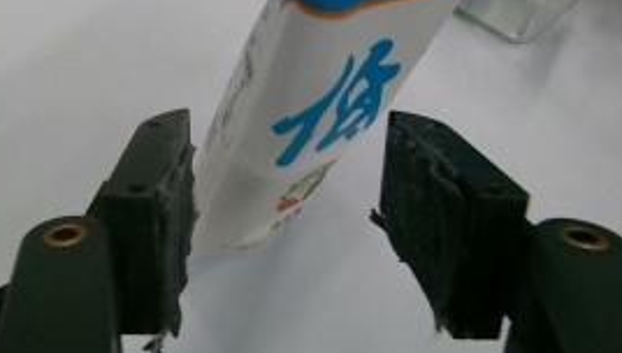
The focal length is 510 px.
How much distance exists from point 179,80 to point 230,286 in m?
0.108

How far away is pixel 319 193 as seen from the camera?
0.248 metres

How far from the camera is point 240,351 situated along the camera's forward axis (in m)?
0.203

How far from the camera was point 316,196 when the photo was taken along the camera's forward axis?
0.247m

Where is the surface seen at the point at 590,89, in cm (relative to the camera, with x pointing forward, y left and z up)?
(35.7, -18.2, 5.8)

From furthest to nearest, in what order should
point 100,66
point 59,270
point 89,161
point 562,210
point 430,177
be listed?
1. point 562,210
2. point 100,66
3. point 89,161
4. point 430,177
5. point 59,270

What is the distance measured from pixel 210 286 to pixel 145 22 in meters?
0.146

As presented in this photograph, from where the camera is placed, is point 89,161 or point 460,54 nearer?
point 89,161

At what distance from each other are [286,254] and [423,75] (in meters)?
0.148

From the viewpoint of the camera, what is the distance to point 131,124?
22.9cm

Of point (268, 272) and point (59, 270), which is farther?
point (268, 272)

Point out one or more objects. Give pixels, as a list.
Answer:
- pouch (351, 61)

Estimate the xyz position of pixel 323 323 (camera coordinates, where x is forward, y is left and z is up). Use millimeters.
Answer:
(221, -4, -62)

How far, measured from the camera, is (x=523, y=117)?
12.70 inches

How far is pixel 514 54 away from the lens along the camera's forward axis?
1.144 feet

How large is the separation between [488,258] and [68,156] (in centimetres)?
18.7

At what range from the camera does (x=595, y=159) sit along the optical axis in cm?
32.6

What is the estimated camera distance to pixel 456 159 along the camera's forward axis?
91 millimetres
